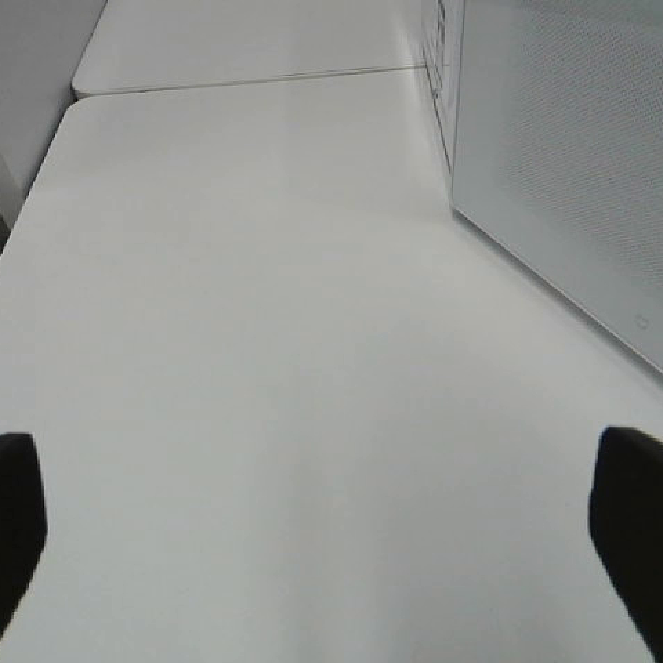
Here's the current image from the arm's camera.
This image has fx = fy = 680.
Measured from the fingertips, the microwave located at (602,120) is 31.2 cm away.
